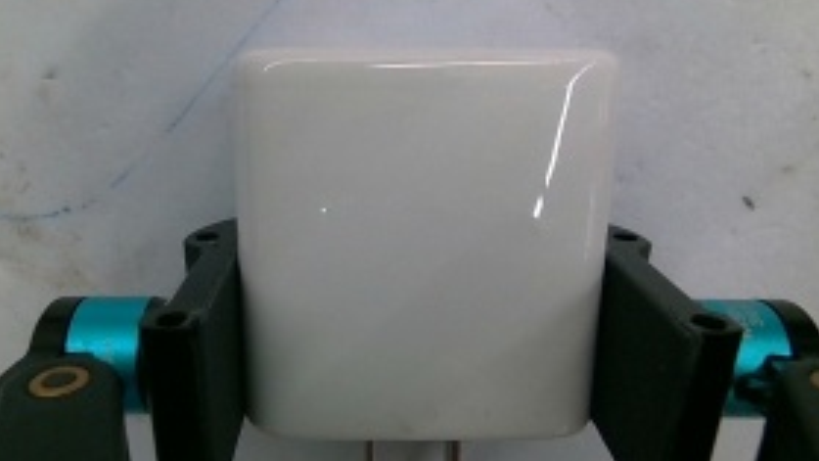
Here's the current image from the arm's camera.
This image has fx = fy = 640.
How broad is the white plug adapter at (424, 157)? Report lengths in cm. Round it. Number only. 4
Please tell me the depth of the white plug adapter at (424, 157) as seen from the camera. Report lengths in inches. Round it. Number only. 3
